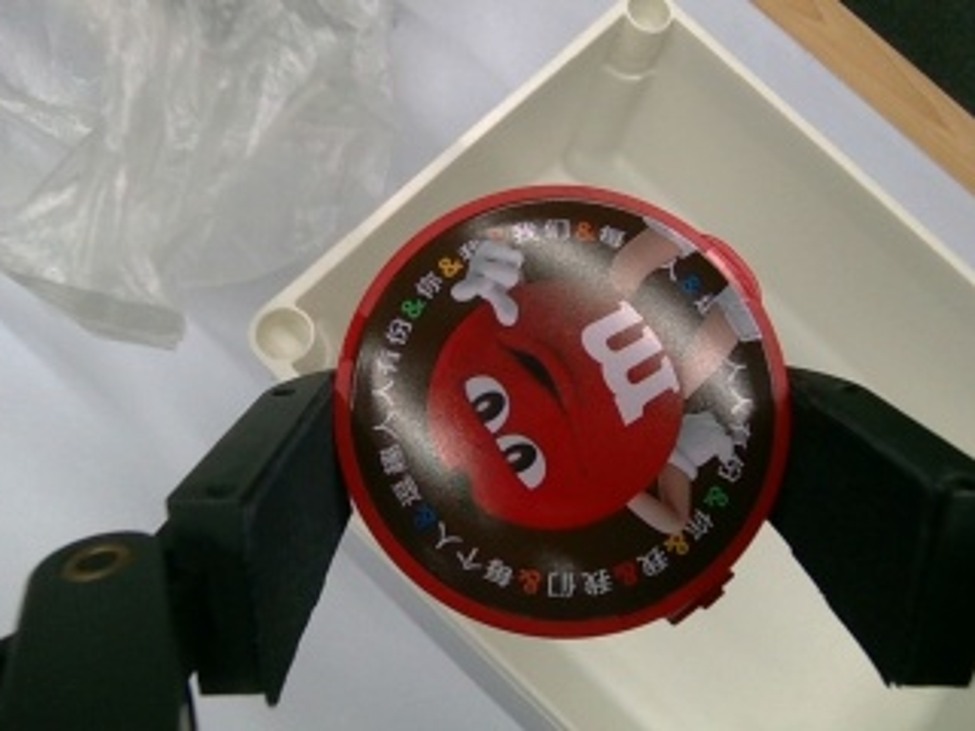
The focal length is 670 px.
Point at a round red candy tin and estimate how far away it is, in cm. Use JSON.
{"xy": [562, 406], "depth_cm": 8.7}
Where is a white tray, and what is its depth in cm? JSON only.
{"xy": [644, 117], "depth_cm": 28.2}
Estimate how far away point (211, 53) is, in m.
0.297
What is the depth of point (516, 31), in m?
0.323
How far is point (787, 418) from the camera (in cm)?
8.6
